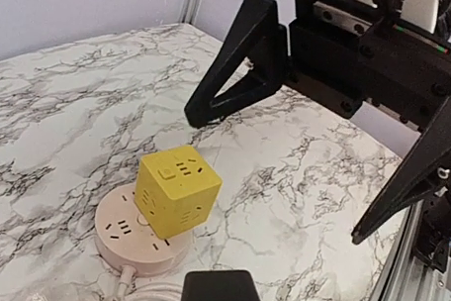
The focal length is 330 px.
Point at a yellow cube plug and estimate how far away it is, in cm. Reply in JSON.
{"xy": [177, 189], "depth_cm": 28.7}
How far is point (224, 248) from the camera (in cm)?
36.4
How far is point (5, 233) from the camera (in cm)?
29.4
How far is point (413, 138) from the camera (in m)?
0.636
